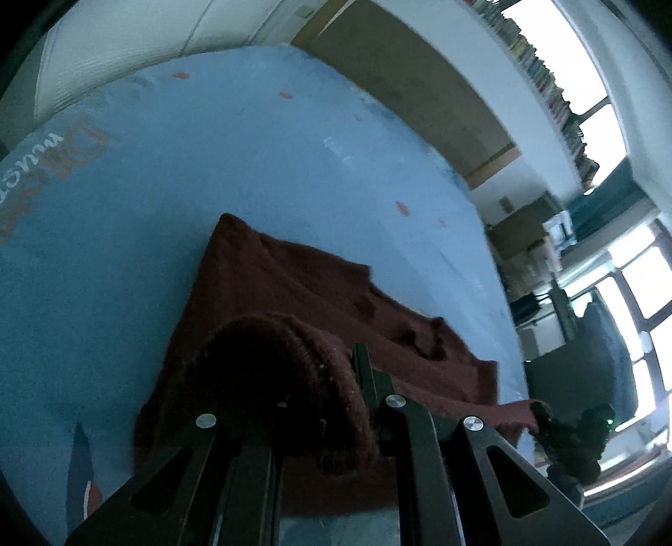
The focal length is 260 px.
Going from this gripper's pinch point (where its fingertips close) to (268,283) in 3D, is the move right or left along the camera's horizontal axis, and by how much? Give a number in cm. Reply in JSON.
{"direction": "left", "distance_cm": 6.3}

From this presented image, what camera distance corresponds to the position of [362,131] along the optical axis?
728 mm

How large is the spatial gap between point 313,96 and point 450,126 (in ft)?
3.42

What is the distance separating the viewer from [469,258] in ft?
2.67

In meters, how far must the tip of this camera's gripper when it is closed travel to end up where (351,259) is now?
0.27

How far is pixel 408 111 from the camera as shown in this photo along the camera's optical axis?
1.23 metres

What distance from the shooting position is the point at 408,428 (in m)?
0.07

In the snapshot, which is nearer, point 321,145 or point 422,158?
point 321,145

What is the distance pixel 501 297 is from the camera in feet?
3.02

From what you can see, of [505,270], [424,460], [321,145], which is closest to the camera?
[424,460]

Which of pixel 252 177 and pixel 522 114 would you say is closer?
pixel 252 177

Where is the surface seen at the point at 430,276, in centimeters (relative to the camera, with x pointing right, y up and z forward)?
(20.0, 0.9, 53.9)

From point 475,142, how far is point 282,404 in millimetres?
1773

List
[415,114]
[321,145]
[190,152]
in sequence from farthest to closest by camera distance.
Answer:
[415,114] > [321,145] > [190,152]

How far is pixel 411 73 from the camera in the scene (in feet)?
3.43

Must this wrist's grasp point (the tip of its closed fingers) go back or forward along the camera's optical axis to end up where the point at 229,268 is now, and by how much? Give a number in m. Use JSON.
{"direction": "forward", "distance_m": 0.078}

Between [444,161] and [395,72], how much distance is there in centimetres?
65.8

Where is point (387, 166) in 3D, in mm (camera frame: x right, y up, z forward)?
(144, 338, 696)

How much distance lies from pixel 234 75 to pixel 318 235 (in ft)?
1.58

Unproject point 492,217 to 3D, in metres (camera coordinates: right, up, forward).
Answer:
(1.256, 0.519, 1.801)

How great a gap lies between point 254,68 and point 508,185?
1836 mm

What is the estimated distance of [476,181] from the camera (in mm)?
1519

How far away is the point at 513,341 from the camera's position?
813 millimetres

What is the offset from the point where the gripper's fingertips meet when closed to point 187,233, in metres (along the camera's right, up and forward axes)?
(-0.149, 0.082, 0.090)

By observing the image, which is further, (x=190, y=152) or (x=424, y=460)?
(x=190, y=152)

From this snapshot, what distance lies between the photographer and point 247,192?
309 mm

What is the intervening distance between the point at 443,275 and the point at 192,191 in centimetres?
54.8
